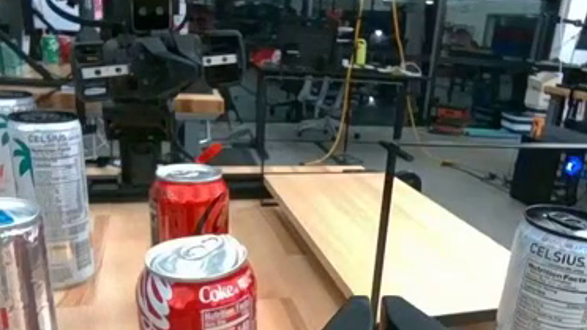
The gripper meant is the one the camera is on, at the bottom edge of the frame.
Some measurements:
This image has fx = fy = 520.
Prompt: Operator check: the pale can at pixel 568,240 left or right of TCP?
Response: Right.

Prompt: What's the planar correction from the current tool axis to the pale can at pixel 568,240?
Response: 107 mm to the right, 38 mm down.

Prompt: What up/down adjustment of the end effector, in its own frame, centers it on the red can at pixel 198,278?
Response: 55 mm down.

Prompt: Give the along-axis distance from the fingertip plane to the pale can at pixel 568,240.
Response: Roughly 147 mm.

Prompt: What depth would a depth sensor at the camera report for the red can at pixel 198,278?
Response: Roughly 257 mm.

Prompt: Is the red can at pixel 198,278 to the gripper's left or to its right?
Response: Left.

